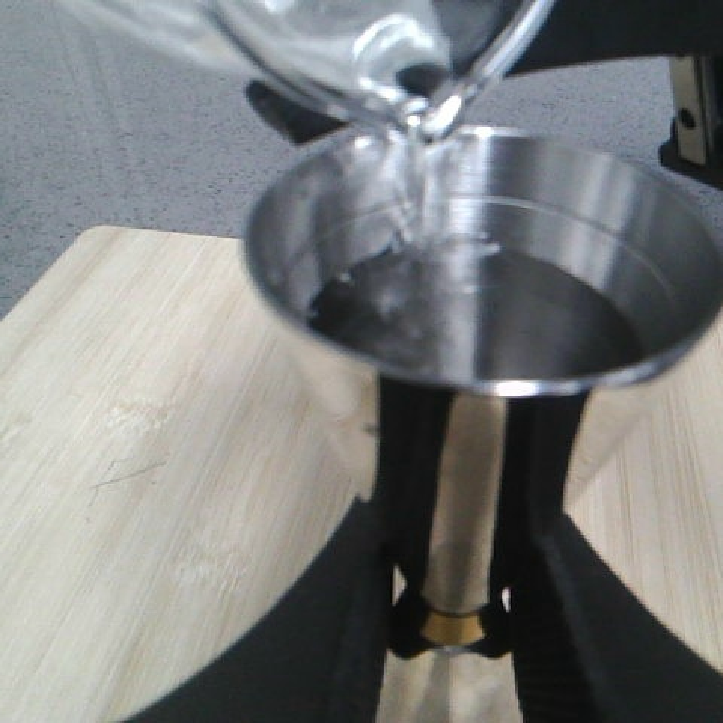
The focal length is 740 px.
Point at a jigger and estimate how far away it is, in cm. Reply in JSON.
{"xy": [567, 277], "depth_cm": 9.1}
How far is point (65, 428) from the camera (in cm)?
22.8
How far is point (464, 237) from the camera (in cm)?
9.3
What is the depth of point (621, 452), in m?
0.229
